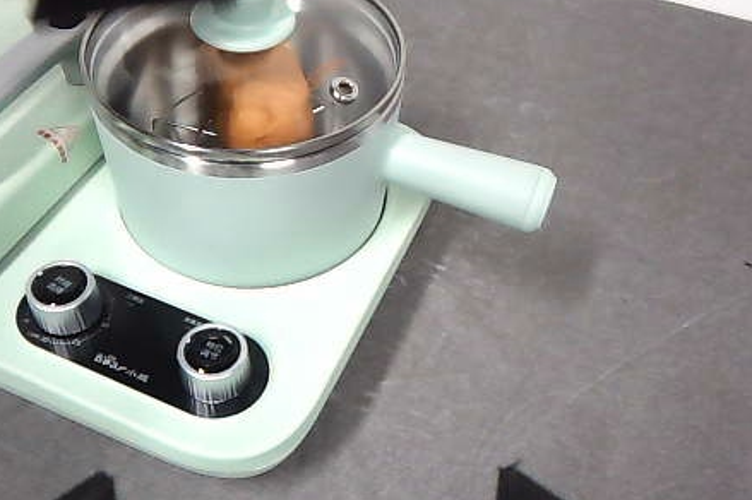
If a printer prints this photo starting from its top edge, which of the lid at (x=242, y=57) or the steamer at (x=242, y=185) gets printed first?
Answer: the lid
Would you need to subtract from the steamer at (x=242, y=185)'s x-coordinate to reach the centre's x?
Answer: no
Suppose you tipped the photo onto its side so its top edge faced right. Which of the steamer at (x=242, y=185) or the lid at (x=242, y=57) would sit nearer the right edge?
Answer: the lid
